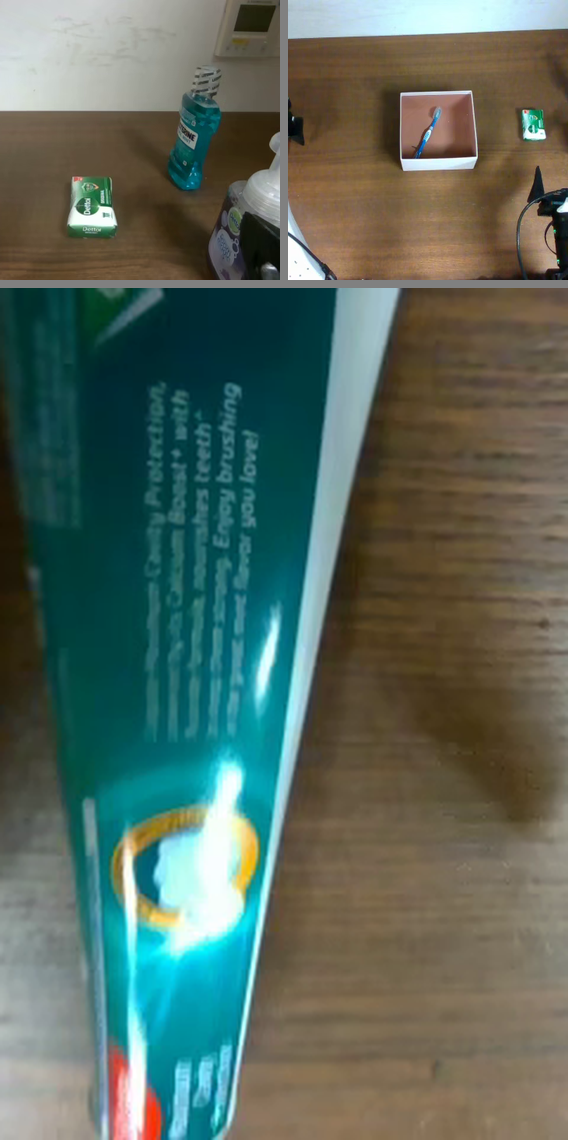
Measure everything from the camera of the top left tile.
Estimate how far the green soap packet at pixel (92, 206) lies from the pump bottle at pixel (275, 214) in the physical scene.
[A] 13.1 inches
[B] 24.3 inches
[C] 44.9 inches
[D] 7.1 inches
[D]
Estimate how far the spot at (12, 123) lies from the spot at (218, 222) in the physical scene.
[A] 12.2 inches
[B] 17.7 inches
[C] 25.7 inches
[B]
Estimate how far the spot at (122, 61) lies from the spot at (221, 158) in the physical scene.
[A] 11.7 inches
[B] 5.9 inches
[A]
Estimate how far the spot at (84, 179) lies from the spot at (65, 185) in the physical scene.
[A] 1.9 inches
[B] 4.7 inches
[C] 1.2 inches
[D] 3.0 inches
[A]
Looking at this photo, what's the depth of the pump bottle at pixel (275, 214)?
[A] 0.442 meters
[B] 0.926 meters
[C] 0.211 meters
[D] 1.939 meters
[C]
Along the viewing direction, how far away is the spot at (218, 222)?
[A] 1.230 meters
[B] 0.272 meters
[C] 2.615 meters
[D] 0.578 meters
[B]
